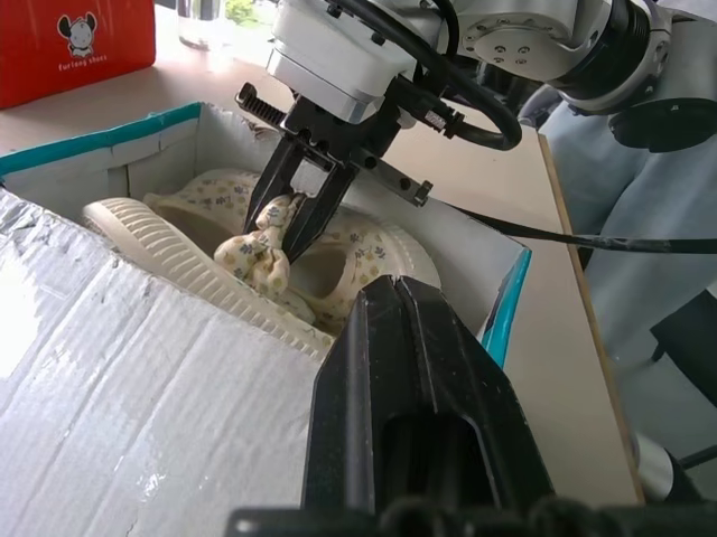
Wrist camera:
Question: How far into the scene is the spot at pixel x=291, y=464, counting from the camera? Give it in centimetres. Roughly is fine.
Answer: about 12 cm

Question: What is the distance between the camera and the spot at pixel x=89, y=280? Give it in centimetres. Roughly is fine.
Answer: about 15 cm

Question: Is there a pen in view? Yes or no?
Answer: no

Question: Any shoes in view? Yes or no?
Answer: yes

